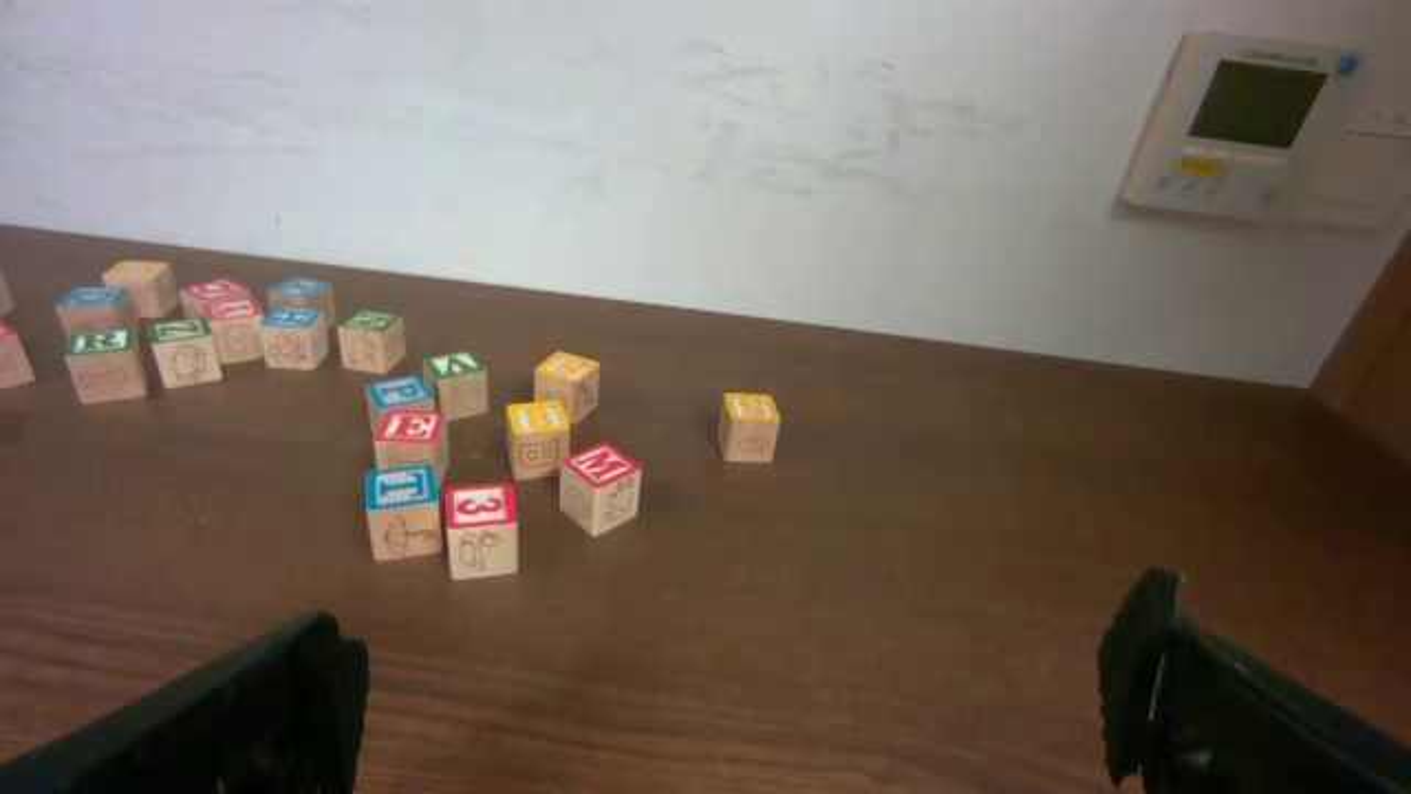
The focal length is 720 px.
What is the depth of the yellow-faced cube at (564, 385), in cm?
45.8
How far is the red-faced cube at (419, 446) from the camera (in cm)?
34.5
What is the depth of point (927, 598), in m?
0.354
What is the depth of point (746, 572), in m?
0.355
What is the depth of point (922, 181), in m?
0.567
